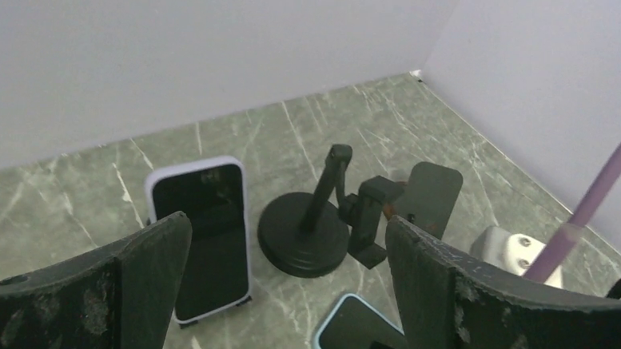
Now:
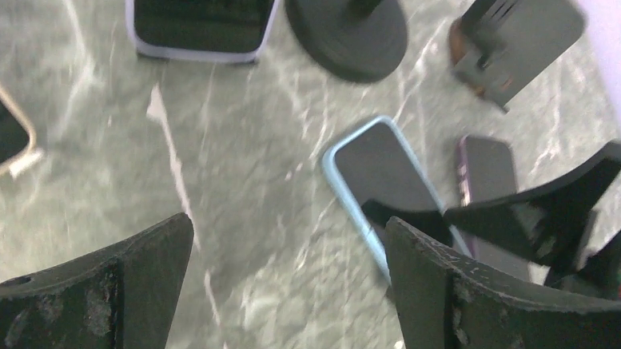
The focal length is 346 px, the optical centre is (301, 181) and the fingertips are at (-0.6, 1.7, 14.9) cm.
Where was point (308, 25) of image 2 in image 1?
[277, 255]
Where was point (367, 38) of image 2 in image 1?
[319, 244]
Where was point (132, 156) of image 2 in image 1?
out of view
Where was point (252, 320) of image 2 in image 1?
out of view
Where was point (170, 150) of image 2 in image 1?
out of view
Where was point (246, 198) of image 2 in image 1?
out of view
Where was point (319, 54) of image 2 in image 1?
[291, 268]
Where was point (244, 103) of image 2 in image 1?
[251, 323]
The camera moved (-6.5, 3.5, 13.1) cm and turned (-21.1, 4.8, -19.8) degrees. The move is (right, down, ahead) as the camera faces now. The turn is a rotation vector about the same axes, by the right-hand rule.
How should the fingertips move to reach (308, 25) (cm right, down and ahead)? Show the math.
Match in image 1: (277, 255)
Lens distortion: small
Corrected for the turn = (277, 255) rotated by (21.1, -4.8, 19.8) degrees = (246, 111)
Shift in y = 111 - 25 = 86 px
Pixels from centre = 111 - 181 = -70 px
Depth = (focal length * move down - pixels from centre * move ahead) / shift = (346 * 3.5 - (-70) * 13.1) / 86 = (1211 - (-917)) / 86 = 2128 / 86 = 24.7 cm
Right of the camera = (x - centre x) * depth / focal length = (308 - 301) * 24.7 / 346 = 0.5 cm
Down from the camera = (y - centre y) * depth / focal length = (25 - 181) * 24.7 / 346 = -11.1 cm
From the fingertips = (right, down, depth) - fingertips = (0.5, -11.1, 24.7) - (-0.6, 1.7, 14.9) = (1.1, -12.8, 9.8) cm
Is that point where the fingertips would close? no
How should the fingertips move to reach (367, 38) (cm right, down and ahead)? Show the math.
Match in image 1: (319, 244)
Lens distortion: small
Corrected for the turn = (319, 244) rotated by (21.1, -4.8, 19.8) degrees = (290, 115)
Shift in x = 290 - 367 = -77 px
Pixels from centre = 290 - 301 = -11 px
Depth = (focal length * move right - pixels from centre * move ahead) / shift = (346 * (-6.5) - (-11) * 13.1) / (-77) = (-2249 - (-144.1)) / (-77) = -2104.9 / (-77) = 27.3 cm
Right of the camera = (x - centre x) * depth / focal length = (367 - 301) * 27.3 / 346 = 5.2 cm
Down from the camera = (y - centre y) * depth / focal length = (38 - 181) * 27.3 / 346 = -11.3 cm
From the fingertips = (right, down, depth) - fingertips = (5.2, -11.3, 27.3) - (-0.6, 1.7, 14.9) = (5.8, -13.0, 12.4) cm
Is that point where the fingertips would close? no
